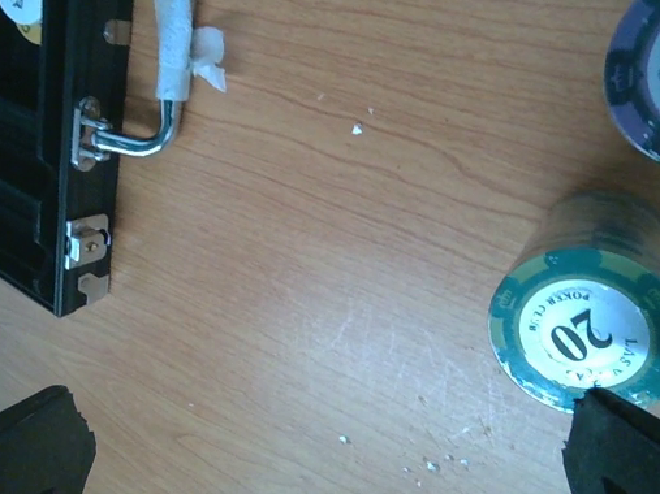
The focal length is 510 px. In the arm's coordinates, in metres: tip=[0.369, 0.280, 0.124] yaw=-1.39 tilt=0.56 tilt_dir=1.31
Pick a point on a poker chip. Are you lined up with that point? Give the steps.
Poker chip: pixel (586, 311)
Spot straight below the gripper: (475, 268)
Offset right in the image: about 0.039 m
Offset up in the image: about 0.013 m (measured parallel to the ground, though from here the point appears below the landing spot)
Image right, in the arm's axes = (cos(yaw), sin(yaw)) = (cos(-1.39), sin(-1.39)) = (0.180, -0.984)
Image up, in the arm's axes = (-sin(yaw), cos(yaw)) = (0.984, 0.180)
Move = offset right * image right + offset up * image up = 0.039 * (0.180, -0.984) + 0.013 * (0.984, 0.180) = (0.020, -0.036) m
Goal = tip + move = (0.369, 0.280) + (0.020, -0.036) = (0.389, 0.244) m
Length of the move = sqrt(0.020^2 + (-0.036)^2) = 0.041 m
Lined up (within 0.02 m)? 0.041 >= 0.02, so no
